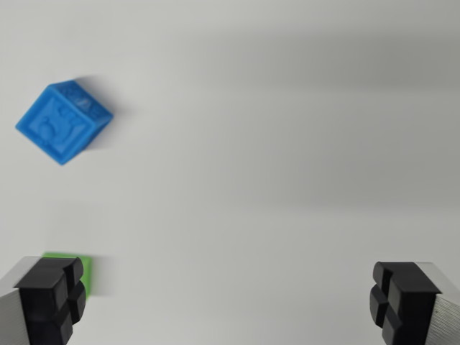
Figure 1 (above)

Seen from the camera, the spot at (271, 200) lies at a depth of 0.417m.
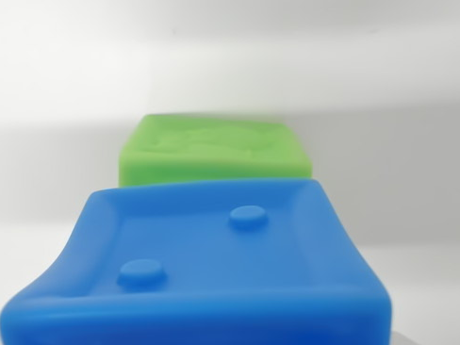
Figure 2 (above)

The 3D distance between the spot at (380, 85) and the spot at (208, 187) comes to 0.099m.
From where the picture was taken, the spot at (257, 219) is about 0.093m away.
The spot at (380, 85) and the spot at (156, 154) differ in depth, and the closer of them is the spot at (156, 154).
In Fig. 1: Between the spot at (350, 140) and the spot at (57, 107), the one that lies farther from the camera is the spot at (350, 140).
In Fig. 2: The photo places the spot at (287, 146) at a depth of 0.160m.
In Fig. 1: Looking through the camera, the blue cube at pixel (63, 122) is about 0.336m away.
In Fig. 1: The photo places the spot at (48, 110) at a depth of 0.332m.
